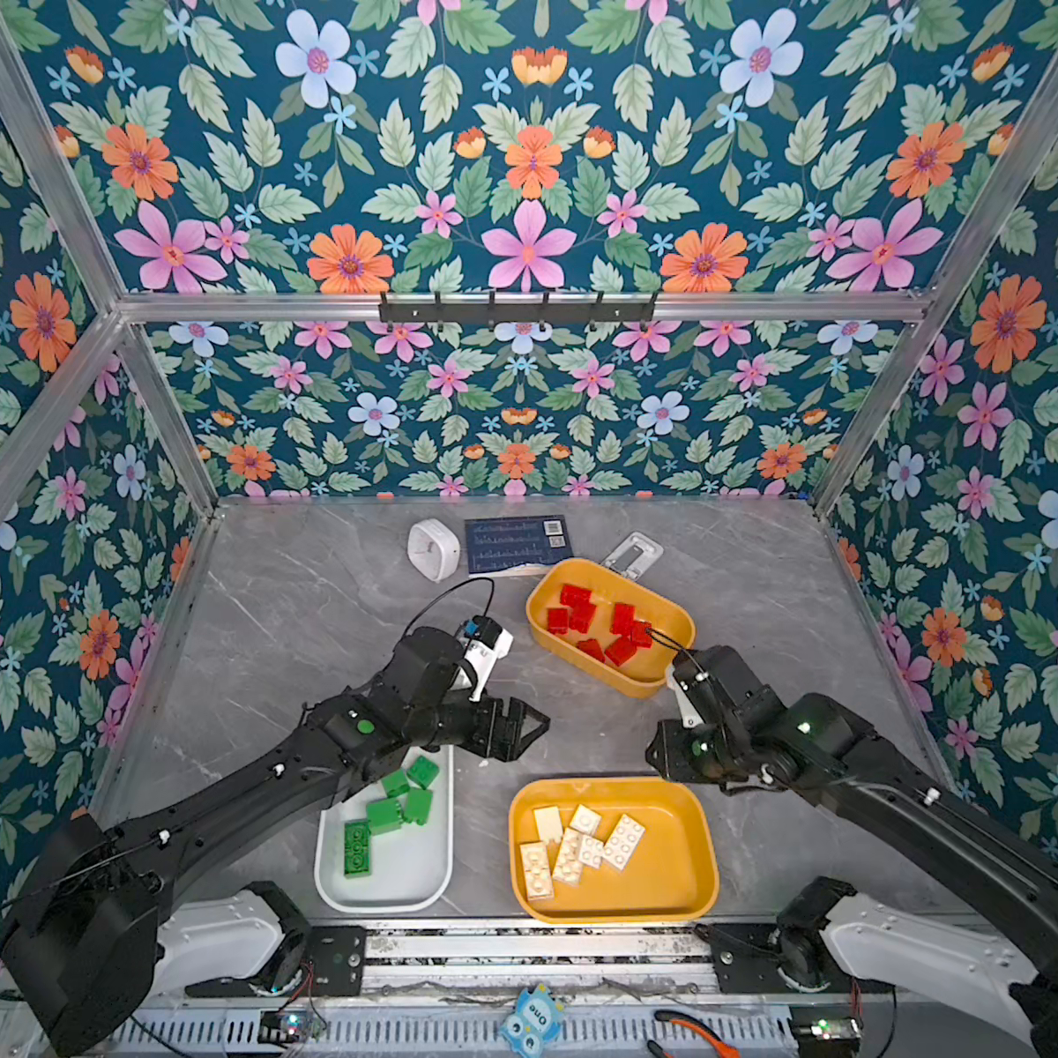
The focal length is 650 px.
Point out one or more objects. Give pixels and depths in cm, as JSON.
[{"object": "red lego brick", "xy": [622, 614], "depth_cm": 103.5}, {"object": "red lego brick", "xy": [618, 650], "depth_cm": 100.9}, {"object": "red lego brick", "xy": [577, 599], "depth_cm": 105.2}, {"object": "dark blue book", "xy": [495, 547], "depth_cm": 113.9}]
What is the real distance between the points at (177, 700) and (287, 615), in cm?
20.4
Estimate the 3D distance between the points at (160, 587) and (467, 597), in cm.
53.3
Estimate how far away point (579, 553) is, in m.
1.142
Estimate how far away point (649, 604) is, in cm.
101.7
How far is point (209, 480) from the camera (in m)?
1.226
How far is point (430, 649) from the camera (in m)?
0.620
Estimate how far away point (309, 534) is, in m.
1.177
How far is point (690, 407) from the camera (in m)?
1.113
